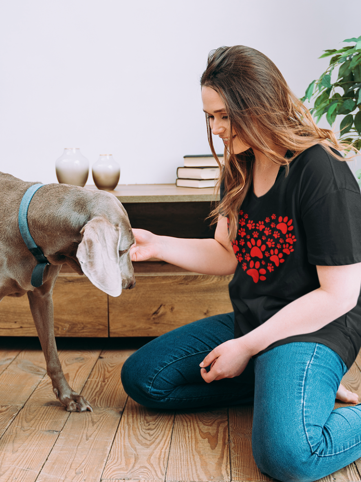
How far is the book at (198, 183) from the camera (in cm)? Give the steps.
Edges: (176, 182), (215, 184)
Physical span ≈ 16.5 cm
Span in pixels = √((215 − 176)² + (184 − 182)²) = 39 px
Focal length ≈ 490 px
Distance from the camera = focal length × physical span / span in pixels = 490 × 16.5 / 39 = 207.3 cm
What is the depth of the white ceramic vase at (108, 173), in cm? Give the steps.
Edges: (106, 154), (106, 190)
Physical span ≈ 15.4 cm
Span in pixels = 190 − 154 = 36 px
Distance from the camera = focal length × physical span / span in pixels = 490 × 15.4 / 36 = 209.6 cm
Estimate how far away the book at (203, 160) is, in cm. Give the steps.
Edges: (183, 160), (223, 160)
Physical span ≈ 16.6 cm
Span in pixels = 223 − 183 = 40 px
Distance from the camera = focal length × physical span / span in pixels = 490 × 16.6 / 40 = 203.4 cm
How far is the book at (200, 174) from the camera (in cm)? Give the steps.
Edges: (176, 173), (219, 173)
Physical span ≈ 17.9 cm
Span in pixels = 219 − 176 = 43 px
Distance from the camera = focal length × physical span / span in pixels = 490 × 17.9 / 43 = 204.0 cm
